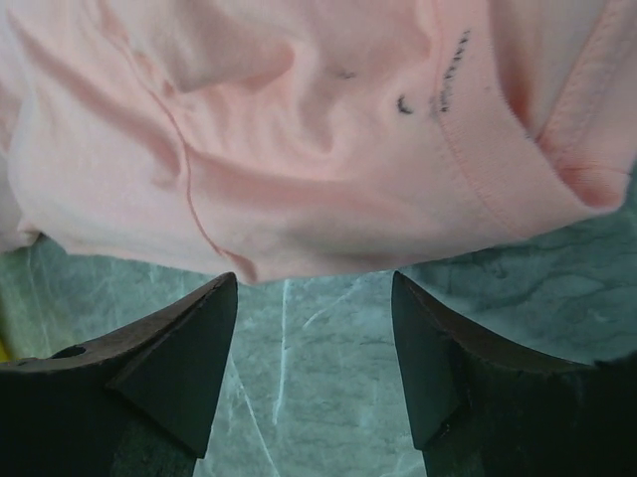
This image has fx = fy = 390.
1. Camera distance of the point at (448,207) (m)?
0.128
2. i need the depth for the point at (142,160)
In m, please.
0.199
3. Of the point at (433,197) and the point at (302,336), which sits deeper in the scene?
point at (302,336)
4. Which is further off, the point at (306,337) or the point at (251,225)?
point at (306,337)
